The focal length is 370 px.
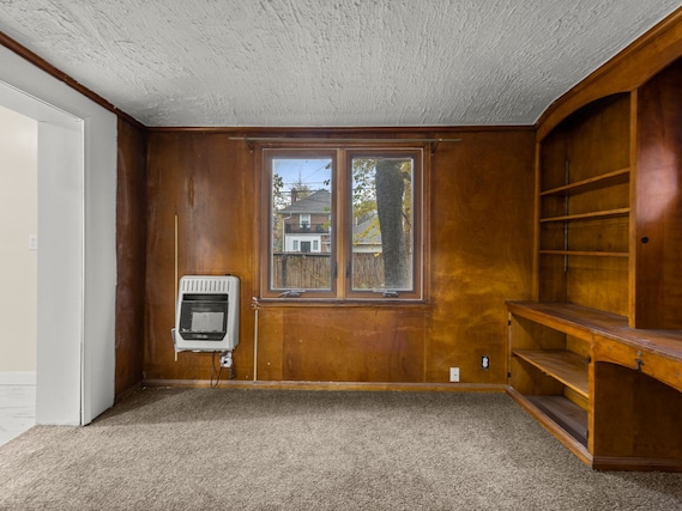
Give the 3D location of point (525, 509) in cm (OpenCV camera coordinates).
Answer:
(86, 119, 171)

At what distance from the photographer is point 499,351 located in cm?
312

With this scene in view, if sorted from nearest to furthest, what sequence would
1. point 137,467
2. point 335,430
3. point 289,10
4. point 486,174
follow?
point 289,10 < point 137,467 < point 335,430 < point 486,174

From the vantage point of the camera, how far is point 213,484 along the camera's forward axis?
1.87m

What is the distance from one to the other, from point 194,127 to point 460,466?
3.20m

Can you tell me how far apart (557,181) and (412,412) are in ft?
7.25

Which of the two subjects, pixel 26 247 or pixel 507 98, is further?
pixel 26 247

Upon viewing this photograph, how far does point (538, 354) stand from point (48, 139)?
389cm

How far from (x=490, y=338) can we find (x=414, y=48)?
2330mm

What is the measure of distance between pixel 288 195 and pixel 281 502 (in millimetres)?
2262

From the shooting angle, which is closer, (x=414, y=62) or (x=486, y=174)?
(x=414, y=62)

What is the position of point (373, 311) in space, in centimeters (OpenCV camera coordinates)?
(28, 48, 315)

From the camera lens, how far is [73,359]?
2495 millimetres

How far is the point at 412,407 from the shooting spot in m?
2.80

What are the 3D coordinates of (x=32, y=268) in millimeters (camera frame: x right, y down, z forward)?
(-2669, 114, 3154)

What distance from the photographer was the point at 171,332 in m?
3.12

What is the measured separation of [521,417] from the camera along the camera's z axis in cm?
265

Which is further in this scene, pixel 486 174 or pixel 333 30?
pixel 486 174

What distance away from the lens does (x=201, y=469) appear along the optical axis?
1991 mm

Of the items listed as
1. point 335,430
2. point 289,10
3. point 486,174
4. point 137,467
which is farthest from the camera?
point 486,174

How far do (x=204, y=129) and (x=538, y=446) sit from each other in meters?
3.42

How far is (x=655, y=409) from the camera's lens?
2.02 meters

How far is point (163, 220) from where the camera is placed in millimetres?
3207
